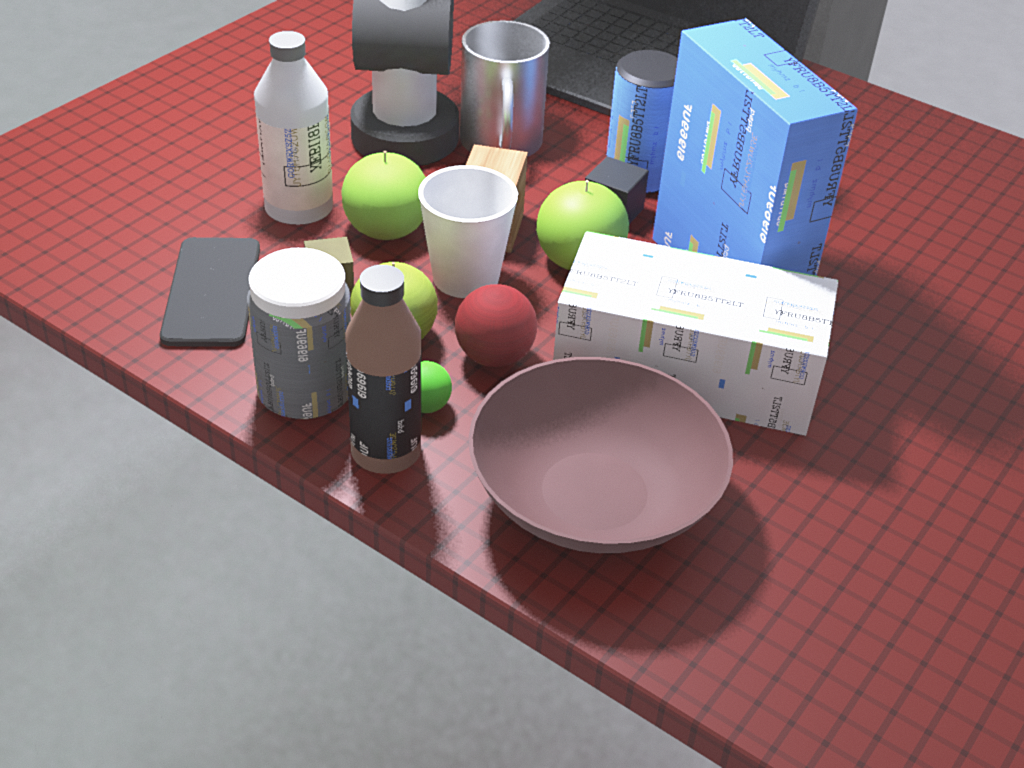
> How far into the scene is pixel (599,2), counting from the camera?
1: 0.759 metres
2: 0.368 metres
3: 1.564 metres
3: 1.564 metres
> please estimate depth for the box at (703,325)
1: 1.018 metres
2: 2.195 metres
1: 1.018 metres
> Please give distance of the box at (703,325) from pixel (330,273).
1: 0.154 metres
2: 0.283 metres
2: 0.283 metres
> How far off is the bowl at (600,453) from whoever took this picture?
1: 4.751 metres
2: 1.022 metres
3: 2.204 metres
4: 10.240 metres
2: 1.022 metres
